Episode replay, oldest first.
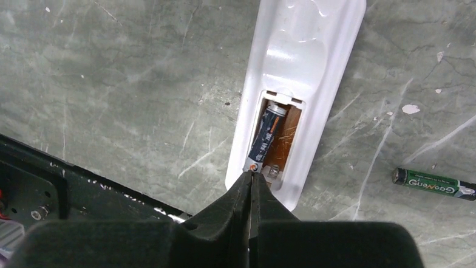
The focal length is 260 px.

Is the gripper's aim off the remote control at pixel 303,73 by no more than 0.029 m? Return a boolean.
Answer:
false
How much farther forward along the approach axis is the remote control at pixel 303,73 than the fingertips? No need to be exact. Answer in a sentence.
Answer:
Looking down the gripper's axis, the fingertips are behind the remote control at pixel 303,73 by 0.03 m.
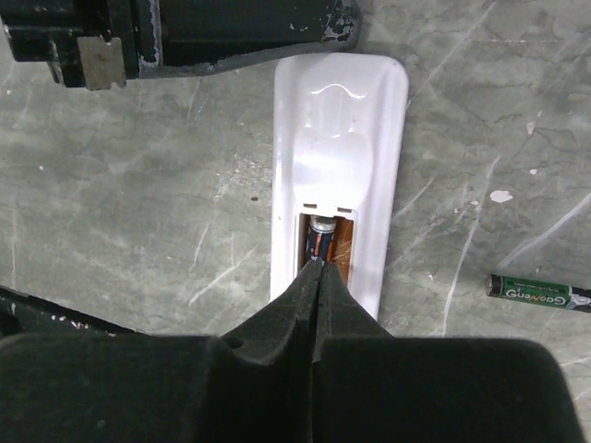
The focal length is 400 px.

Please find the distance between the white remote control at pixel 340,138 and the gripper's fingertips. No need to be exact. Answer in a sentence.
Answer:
Measured from the fingertips, the white remote control at pixel 340,138 is 0.05 m away.
